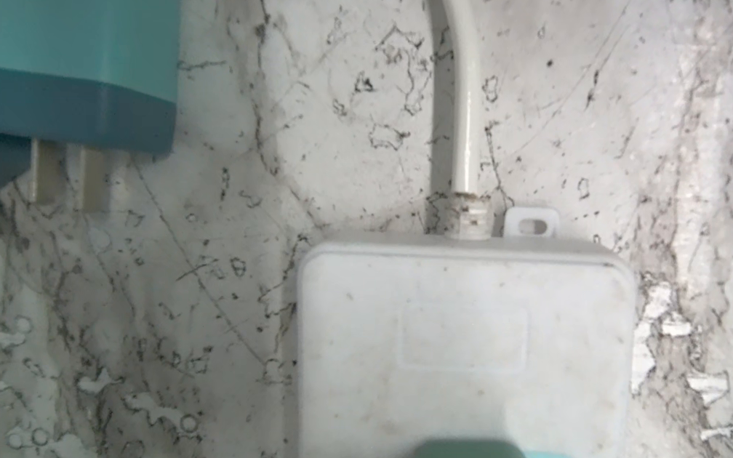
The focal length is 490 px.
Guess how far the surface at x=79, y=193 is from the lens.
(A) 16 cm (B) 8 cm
(A) 16 cm

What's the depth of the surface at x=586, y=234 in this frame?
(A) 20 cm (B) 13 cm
(B) 13 cm

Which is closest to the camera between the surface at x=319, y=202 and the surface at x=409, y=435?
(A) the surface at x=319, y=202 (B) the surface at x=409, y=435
(B) the surface at x=409, y=435

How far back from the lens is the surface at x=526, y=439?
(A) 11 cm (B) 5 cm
(A) 11 cm

